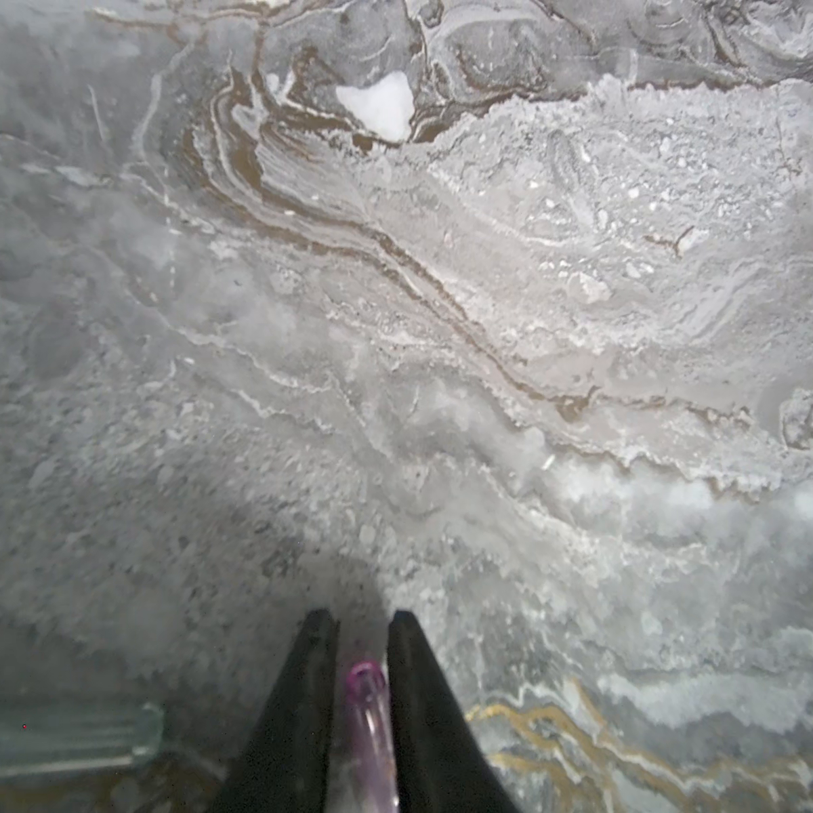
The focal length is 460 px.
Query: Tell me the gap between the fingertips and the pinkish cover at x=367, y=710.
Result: 13 mm
